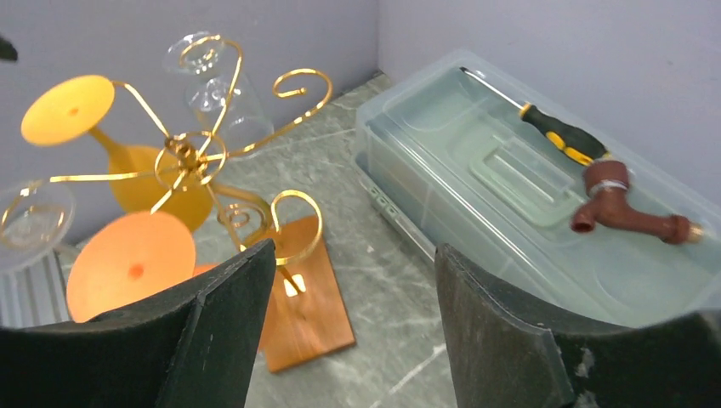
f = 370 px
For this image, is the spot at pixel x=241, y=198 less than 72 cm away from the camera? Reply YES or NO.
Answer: YES
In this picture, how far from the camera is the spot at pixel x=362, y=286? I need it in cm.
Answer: ~55.4 cm
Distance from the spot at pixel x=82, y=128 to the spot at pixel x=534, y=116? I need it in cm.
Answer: ~42.6 cm
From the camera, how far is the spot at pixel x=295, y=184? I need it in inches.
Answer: ~26.2 in
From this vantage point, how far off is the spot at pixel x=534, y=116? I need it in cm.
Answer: ~40.6 cm
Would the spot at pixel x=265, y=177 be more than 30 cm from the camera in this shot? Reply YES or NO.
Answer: YES
